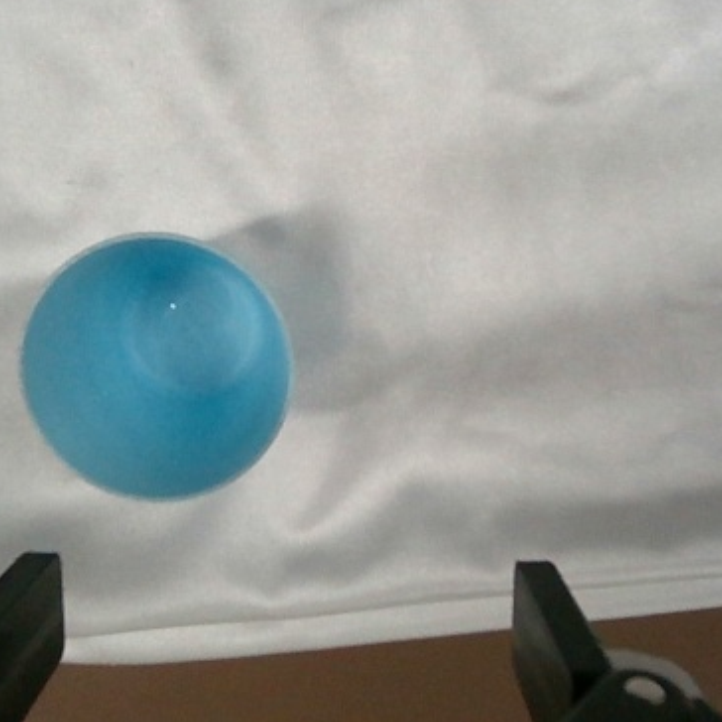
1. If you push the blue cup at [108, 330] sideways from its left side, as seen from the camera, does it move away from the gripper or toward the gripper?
toward the gripper
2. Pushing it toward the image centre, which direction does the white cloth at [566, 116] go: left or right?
left
